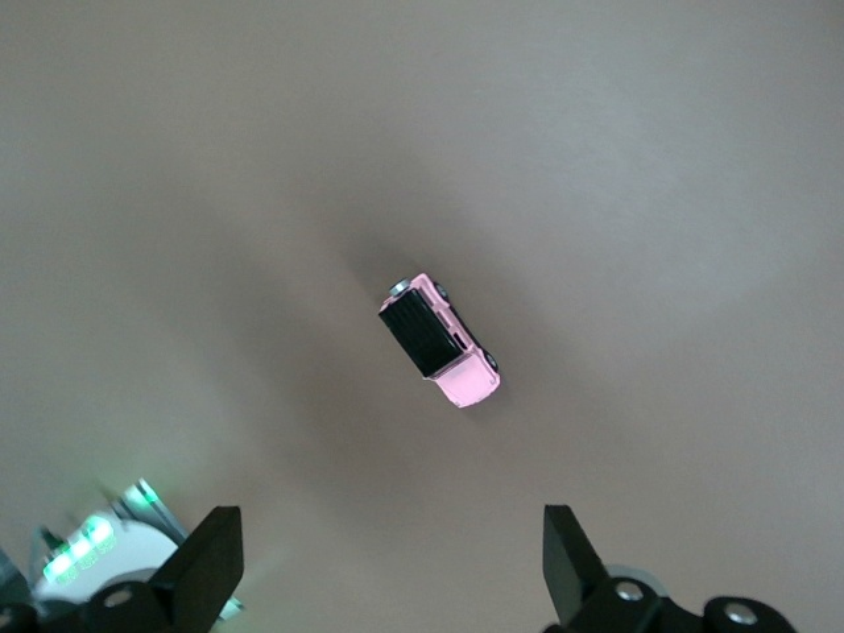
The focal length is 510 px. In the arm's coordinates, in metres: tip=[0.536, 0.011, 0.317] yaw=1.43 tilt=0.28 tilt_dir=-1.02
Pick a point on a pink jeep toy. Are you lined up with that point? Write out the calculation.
Pink jeep toy: at (417, 313)
Spot straight below the gripper: (489, 299)
Gap right in the image ≈ -0.055 m
Gap up in the image ≈ -0.001 m
Image right, in the arm's axes = (cos(yaw), sin(yaw)) = (cos(1.43), sin(1.43)) = (0.140, 0.990)
Image up, in the arm's axes = (-sin(yaw), cos(yaw)) = (-0.990, 0.140)
Move = gap right × image right + gap up × image up = -0.055 × (0.140, 0.990) + (-0.001) × (-0.990, 0.140) = (-0.007, -0.055) m
Target = tip + move = (0.536, 0.011) + (-0.007, -0.055) = (0.529, -0.044) m
Distance to move = √((-0.007)² + (-0.055)²) = 0.055 m
Lined up (within 0.02 m)? 0.055 ≥ 0.02, so no
